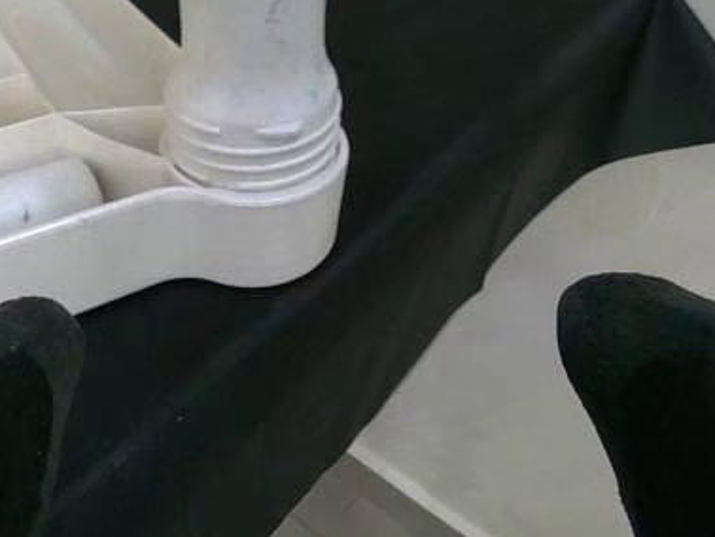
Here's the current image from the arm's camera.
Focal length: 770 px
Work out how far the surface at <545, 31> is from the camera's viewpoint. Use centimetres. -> Somewhere near 38.7 centimetres.
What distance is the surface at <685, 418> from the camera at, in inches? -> About 3.2 inches.
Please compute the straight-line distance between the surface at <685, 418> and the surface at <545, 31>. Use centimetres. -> About 33.9 centimetres.
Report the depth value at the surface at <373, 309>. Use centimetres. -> It's 28.7 centimetres away.
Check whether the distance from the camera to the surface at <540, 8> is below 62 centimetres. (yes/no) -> yes
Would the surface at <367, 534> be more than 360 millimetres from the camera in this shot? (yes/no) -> yes
